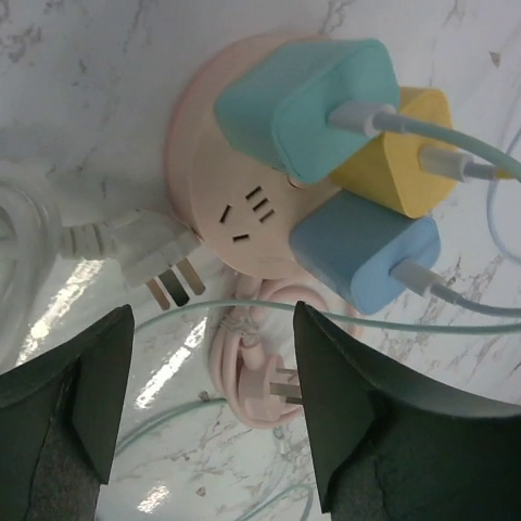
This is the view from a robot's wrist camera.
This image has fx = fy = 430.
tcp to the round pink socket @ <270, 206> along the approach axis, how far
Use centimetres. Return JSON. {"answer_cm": 5.0}
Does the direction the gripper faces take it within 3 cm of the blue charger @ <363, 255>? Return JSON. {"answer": false}
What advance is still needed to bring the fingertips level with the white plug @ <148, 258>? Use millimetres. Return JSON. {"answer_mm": 24}
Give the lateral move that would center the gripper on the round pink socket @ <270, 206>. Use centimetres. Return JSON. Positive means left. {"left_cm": -2.4}
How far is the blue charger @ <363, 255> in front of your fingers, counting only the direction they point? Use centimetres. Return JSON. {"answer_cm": 2.0}
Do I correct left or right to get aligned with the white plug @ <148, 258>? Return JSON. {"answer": "left"}
